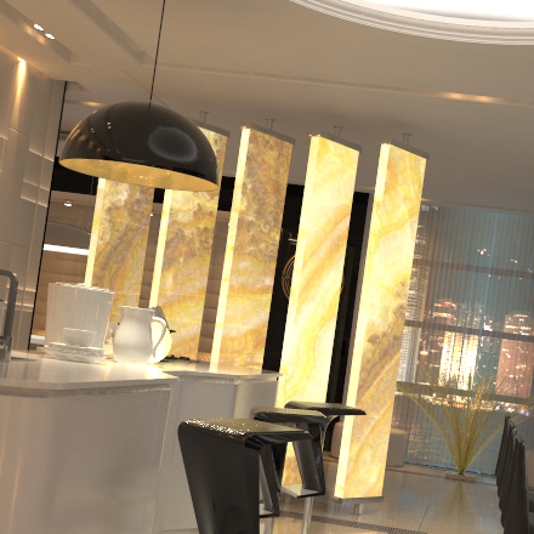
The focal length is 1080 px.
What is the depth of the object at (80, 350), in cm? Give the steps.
Opposite edges: (45, 346), (104, 350)
True span: about 24.7 cm
Apparent span = sqrt((104 - 45)^2 + (350 - 346)^2) = 59 px
Distance = focal length * true span / apparent span = 1080 * 24.7 / 59 = 452.1 cm
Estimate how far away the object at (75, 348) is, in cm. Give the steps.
Opposite edges: (46, 346), (104, 350)
True span: about 24.3 cm
Apparent span = sqrt((104 - 46)^2 + (350 - 346)^2) = 58 px
Distance = focal length * true span / apparent span = 1080 * 24.3 / 58 = 452.5 cm
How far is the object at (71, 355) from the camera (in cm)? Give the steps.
Opposite edges: (44, 353), (106, 357)
True span: about 25.8 cm
Apparent span = sqrt((106 - 44)^2 + (357 - 353)^2) = 62 px
Distance = focal length * true span / apparent span = 1080 * 25.8 / 62 = 449.4 cm
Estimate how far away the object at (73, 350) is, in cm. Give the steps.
Opposite edges: (43, 349), (108, 354)
True span: about 26.9 cm
Apparent span = sqrt((108 - 43)^2 + (354 - 349)^2) = 65 px
Distance = focal length * true span / apparent span = 1080 * 26.9 / 65 = 447.0 cm
